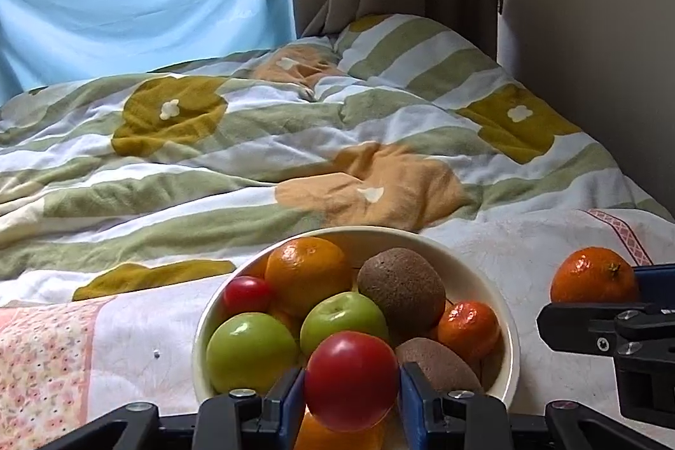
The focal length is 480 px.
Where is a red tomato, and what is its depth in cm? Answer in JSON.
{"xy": [352, 377], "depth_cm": 13.9}
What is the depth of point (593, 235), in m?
0.39
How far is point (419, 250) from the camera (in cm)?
34.3
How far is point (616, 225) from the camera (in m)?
0.39
